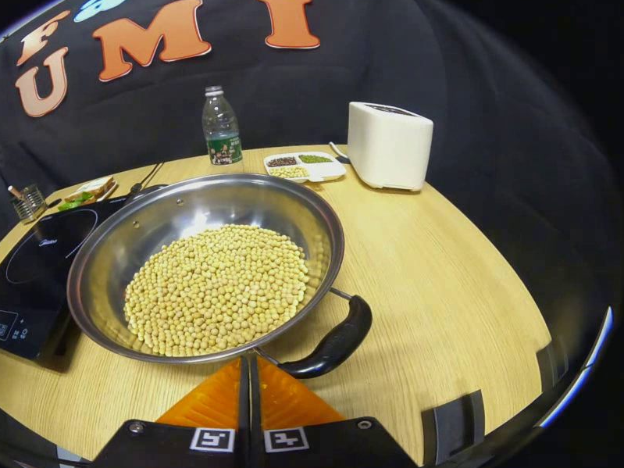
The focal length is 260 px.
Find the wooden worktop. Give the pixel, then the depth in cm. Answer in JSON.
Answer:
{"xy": [433, 280], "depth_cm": 25.7}

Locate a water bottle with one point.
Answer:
(220, 126)

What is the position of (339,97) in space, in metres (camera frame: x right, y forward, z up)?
(0.115, 0.666, 0.475)

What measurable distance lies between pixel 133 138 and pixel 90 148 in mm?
165

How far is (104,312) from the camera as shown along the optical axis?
0.515 feet

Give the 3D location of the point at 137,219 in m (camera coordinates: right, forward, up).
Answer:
(-0.212, 0.255, 0.024)

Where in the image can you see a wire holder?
[25,201]

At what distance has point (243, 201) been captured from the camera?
0.31 m

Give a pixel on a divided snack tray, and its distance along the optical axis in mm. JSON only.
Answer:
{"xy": [306, 162], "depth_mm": 533}

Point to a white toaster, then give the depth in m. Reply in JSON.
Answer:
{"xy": [390, 144], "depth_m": 0.386}

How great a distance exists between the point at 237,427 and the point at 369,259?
24.5 cm

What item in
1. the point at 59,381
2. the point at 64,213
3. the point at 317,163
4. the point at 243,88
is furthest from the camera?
the point at 243,88

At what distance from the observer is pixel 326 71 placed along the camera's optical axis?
60.7 centimetres

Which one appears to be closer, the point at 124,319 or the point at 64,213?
the point at 124,319

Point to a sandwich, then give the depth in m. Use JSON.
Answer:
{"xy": [83, 193], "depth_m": 0.370}

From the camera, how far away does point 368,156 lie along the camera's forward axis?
41.7 cm

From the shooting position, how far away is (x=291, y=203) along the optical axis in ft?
0.93

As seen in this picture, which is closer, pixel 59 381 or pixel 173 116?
pixel 59 381

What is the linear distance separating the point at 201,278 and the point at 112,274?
0.10 m

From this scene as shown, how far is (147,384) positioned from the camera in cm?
13.2

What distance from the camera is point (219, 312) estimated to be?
7.95 inches

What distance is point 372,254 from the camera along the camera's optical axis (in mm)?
294

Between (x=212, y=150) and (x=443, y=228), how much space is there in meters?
0.40
